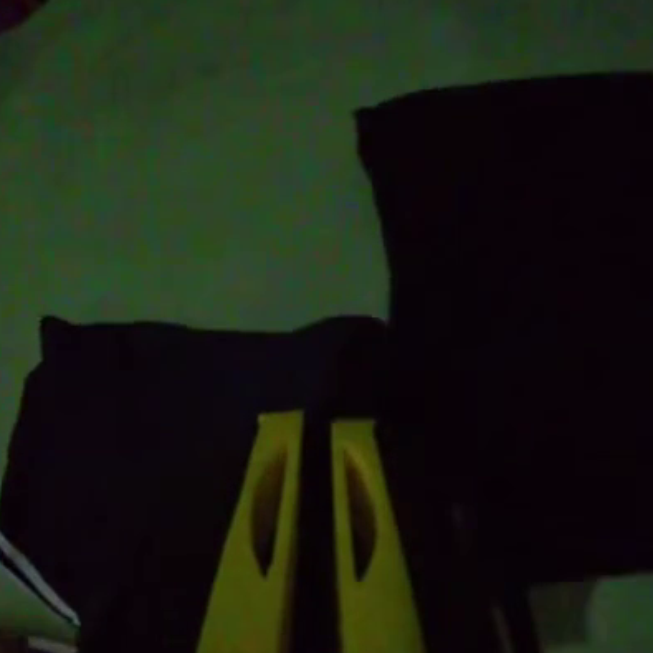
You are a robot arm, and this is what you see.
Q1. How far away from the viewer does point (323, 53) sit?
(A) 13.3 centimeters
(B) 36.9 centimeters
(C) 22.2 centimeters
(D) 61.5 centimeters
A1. (D) 61.5 centimeters

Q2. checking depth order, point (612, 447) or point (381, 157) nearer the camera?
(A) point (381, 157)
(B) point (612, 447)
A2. (B) point (612, 447)

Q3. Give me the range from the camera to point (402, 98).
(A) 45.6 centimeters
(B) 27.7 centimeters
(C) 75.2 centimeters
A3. (A) 45.6 centimeters

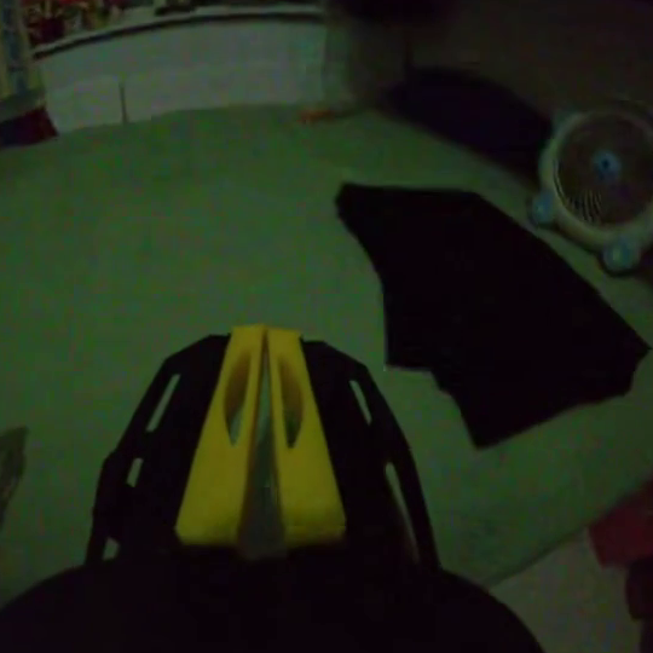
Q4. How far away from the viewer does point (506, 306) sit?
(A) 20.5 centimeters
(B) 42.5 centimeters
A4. (B) 42.5 centimeters

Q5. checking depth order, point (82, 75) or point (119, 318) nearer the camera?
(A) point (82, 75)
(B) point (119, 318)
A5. (B) point (119, 318)

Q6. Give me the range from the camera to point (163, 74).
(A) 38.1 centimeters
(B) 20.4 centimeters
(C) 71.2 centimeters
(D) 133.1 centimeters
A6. (D) 133.1 centimeters

